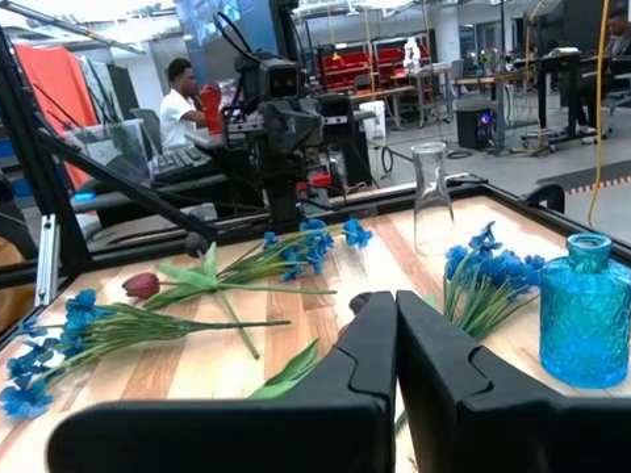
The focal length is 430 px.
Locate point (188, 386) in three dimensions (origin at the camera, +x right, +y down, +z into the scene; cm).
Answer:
(-11.4, 13.7, 39.7)

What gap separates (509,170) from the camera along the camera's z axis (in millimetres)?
4121

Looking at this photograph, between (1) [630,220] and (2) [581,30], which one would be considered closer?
(1) [630,220]

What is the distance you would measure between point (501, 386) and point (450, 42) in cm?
581.5

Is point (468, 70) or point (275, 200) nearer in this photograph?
point (275, 200)

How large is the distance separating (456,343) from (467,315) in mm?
349

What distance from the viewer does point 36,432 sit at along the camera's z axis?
37.9 cm

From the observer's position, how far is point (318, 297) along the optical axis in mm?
510

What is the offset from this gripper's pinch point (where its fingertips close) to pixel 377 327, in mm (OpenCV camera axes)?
(-9, -1, -27)

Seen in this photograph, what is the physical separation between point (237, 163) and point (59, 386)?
2.328 ft

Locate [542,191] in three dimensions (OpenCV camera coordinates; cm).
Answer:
(35.2, -7.1, 62.9)

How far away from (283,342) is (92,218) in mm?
828

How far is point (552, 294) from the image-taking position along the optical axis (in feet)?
0.972

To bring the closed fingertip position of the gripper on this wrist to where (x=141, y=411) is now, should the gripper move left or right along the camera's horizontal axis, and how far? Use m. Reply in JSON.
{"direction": "left", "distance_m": 0.035}

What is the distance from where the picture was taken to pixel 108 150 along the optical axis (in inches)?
45.15

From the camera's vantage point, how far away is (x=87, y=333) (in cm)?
45.4

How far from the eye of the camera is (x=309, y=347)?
0.409 meters

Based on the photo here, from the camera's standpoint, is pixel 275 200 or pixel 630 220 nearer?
pixel 275 200

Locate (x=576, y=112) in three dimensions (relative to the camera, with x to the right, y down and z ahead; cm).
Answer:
(296.3, -141.3, 455.3)

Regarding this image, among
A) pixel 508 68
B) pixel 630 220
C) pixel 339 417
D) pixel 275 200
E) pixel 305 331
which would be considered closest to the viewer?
pixel 339 417

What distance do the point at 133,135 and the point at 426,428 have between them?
1262mm

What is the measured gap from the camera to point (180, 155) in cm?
123.4

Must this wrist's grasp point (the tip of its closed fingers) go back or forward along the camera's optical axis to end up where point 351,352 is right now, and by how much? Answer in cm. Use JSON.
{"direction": "back", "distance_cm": 3.7}

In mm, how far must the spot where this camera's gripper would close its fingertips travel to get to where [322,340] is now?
328

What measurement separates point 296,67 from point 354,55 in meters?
5.088

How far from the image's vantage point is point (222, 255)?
0.718 meters

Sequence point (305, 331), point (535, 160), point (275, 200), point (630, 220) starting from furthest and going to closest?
point (535, 160) > point (630, 220) > point (275, 200) > point (305, 331)
